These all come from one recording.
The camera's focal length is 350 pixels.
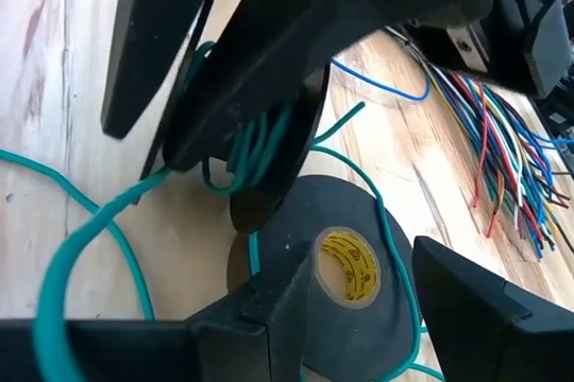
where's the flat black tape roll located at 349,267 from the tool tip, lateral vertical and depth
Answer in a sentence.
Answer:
Relative to the jaws and in their own frame, the flat black tape roll located at 349,267 is 0.5 cm left, 1.7 cm down and 2.0 cm forward.
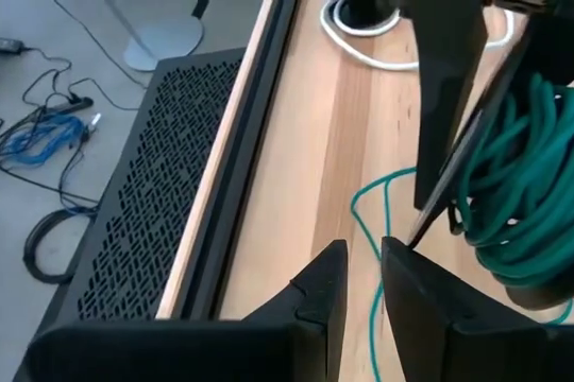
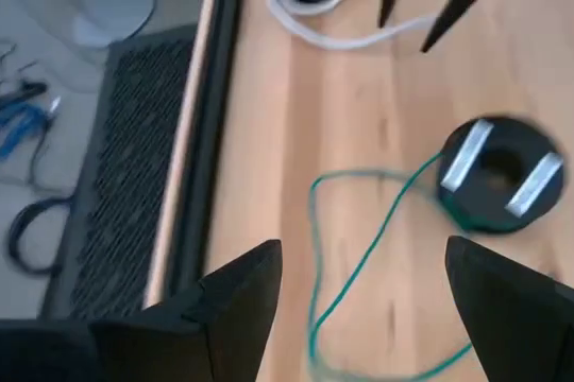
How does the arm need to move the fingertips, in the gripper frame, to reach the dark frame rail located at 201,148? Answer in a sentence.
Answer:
My fingers reach the dark frame rail located at 201,148 once I move 11.1 cm left, 0.0 cm up and 15.3 cm forward.
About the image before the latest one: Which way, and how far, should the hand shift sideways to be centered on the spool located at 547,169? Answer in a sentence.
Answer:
Compared with the fingertips, the spool located at 547,169 sits off to the side by 3.6 cm right.
